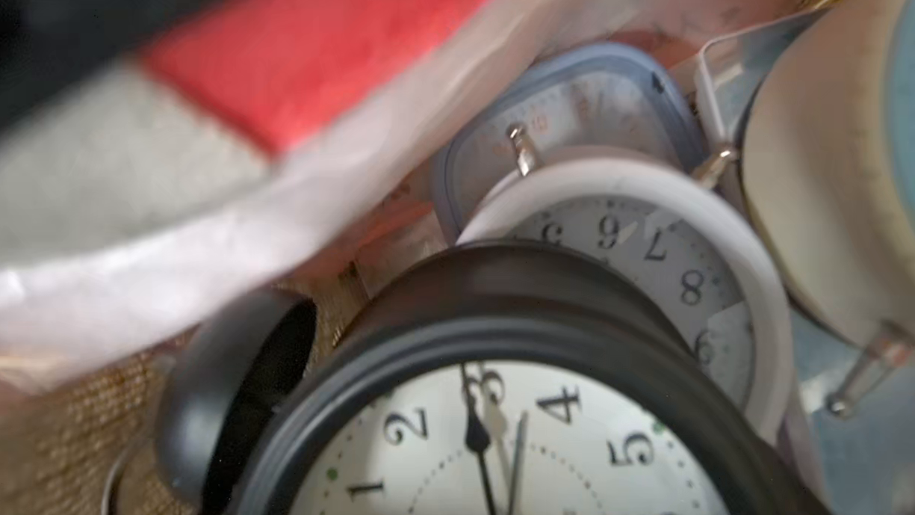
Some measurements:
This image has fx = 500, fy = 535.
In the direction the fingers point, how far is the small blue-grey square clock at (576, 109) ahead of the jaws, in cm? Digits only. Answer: 9.3
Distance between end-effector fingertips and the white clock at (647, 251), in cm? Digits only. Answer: 5.7
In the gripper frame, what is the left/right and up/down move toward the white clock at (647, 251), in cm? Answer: 3.7 to the right / 2.5 up
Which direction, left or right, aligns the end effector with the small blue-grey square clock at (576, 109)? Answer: right
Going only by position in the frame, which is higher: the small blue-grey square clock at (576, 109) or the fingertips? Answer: the small blue-grey square clock at (576, 109)
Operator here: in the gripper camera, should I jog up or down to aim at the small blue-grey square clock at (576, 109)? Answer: up
